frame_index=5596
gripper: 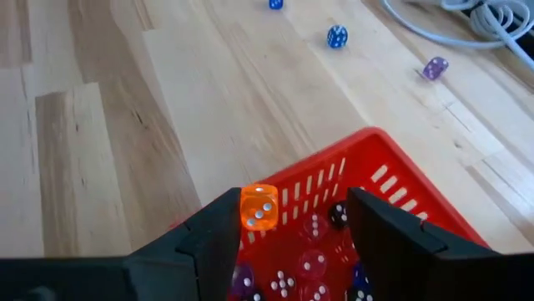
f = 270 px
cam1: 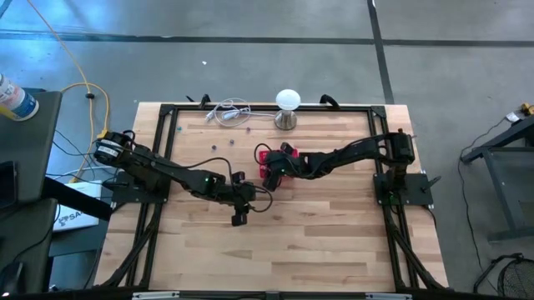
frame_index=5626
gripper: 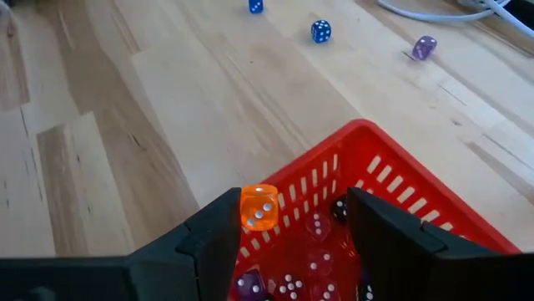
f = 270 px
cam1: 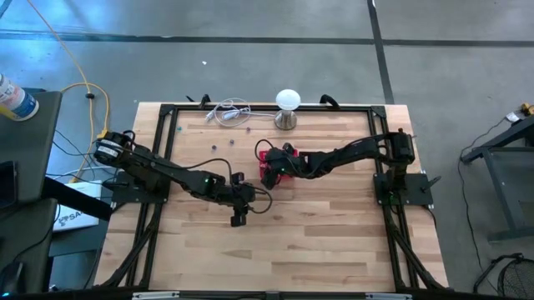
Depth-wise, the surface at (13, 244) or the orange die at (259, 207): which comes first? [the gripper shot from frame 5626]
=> orange die at (259, 207)
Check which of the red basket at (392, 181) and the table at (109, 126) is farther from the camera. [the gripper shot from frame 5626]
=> table
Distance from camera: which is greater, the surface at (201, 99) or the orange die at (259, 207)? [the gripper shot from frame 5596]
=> surface at (201, 99)
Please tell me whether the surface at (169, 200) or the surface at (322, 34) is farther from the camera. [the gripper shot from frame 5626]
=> surface at (322, 34)
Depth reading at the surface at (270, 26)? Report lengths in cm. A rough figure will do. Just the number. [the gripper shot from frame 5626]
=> 26
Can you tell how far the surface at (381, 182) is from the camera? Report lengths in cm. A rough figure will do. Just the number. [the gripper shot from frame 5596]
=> 14
